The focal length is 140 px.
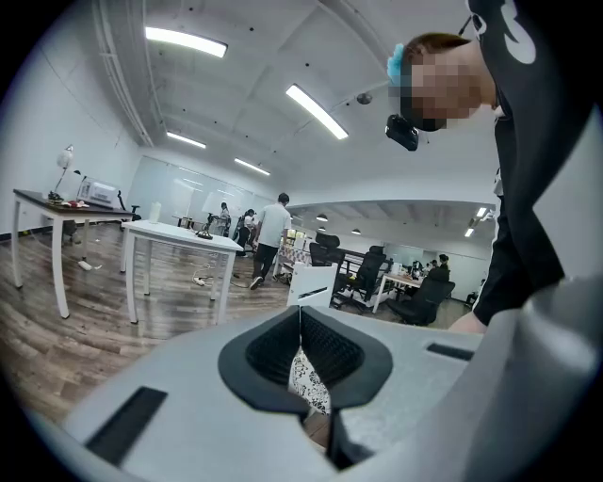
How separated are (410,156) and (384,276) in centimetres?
244.8

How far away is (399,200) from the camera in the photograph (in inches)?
94.11

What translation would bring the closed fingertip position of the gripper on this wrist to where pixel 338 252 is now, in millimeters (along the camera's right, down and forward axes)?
(470, 131, 1572)

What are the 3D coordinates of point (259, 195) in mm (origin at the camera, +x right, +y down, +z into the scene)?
(-1606, -1714, 5492)

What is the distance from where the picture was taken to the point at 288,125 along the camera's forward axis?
9.953 ft

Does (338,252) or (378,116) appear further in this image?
(378,116)

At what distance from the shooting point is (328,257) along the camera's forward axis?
1778 mm

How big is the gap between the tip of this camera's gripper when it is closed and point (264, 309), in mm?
1813

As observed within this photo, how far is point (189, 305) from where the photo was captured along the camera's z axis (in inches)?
46.72

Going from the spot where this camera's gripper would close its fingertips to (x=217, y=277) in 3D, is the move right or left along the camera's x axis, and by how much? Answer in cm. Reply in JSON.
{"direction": "left", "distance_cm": 98.2}

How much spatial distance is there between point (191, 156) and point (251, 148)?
2.095 meters

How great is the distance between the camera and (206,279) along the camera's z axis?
1.957 meters

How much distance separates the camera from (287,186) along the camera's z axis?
5695mm

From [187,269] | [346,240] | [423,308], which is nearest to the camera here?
[423,308]

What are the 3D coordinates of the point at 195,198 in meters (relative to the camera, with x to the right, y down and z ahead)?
(-3.547, -1.353, 4.131)

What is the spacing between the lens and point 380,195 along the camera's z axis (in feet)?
8.831

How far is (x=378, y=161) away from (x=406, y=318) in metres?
3.159

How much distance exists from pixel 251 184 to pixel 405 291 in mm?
6045

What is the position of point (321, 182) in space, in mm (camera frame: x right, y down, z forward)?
(689, -1714, 4173)

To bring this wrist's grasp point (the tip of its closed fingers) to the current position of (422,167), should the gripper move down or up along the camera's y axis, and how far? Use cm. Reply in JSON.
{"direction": "up", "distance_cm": 140.1}

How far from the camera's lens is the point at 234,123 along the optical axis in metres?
3.158

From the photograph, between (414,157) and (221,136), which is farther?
(221,136)

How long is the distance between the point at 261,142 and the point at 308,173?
1886mm

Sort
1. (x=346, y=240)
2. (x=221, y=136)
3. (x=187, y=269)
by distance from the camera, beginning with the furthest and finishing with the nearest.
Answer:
1. (x=346, y=240)
2. (x=221, y=136)
3. (x=187, y=269)

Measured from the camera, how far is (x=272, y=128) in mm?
3230

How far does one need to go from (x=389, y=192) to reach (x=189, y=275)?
3908 millimetres

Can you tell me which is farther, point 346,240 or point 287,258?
point 346,240
